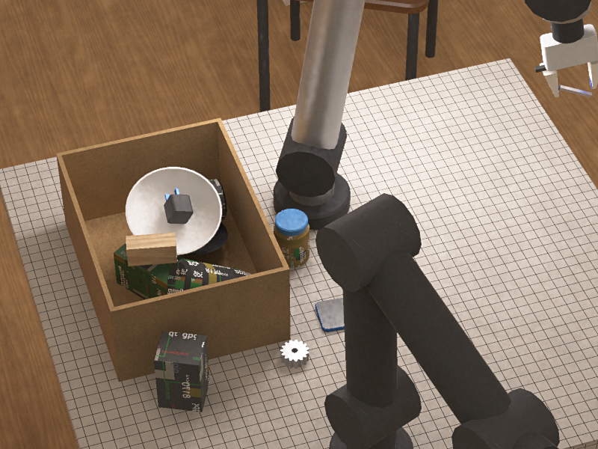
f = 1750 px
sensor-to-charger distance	3.0 m
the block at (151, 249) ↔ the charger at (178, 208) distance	0.1 m
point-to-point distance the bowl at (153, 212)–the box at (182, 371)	0.4 m
